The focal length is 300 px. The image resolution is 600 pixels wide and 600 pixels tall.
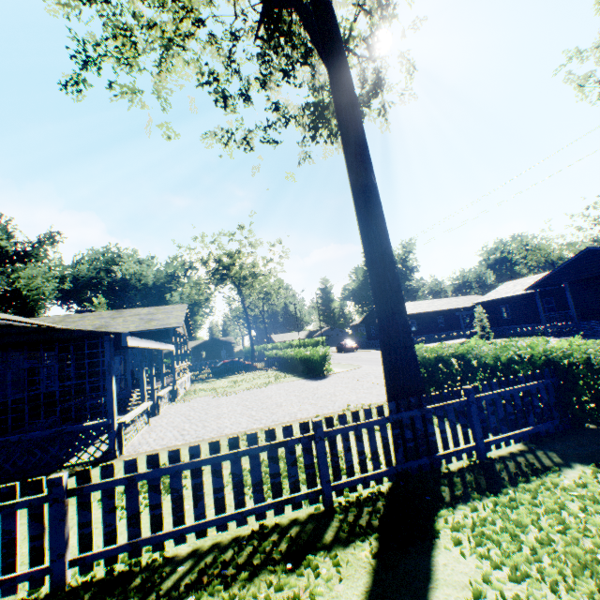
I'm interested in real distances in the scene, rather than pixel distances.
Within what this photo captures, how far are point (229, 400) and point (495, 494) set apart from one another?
13486mm

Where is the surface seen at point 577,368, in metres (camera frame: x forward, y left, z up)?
(5.89, -5.44, -1.35)

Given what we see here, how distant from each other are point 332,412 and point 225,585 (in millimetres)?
7298

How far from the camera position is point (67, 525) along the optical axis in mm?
3768

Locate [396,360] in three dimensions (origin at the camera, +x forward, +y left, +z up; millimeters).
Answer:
(5773, -1849, -1164)

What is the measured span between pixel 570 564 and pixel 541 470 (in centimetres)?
228

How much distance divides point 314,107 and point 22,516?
12.7 m

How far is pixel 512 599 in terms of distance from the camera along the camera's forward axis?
8.74 ft

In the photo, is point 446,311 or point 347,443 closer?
point 347,443

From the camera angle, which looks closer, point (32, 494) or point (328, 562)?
point (328, 562)

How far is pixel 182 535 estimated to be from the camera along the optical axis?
4.05 m

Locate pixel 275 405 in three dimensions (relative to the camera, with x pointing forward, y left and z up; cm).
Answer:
(1295, 107, -455)

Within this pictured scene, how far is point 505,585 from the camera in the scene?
9.40 feet

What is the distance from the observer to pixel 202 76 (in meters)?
9.17

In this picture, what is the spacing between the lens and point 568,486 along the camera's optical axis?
4.28 metres

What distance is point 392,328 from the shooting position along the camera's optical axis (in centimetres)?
589

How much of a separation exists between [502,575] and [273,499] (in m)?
2.84

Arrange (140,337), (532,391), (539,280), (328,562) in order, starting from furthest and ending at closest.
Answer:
(539,280) → (140,337) → (532,391) → (328,562)

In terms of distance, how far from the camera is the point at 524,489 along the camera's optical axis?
433cm

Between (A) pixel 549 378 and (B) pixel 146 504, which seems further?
(A) pixel 549 378

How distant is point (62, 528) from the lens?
145 inches

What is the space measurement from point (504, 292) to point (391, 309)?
3798 centimetres

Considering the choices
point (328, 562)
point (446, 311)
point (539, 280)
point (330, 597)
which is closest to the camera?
point (330, 597)
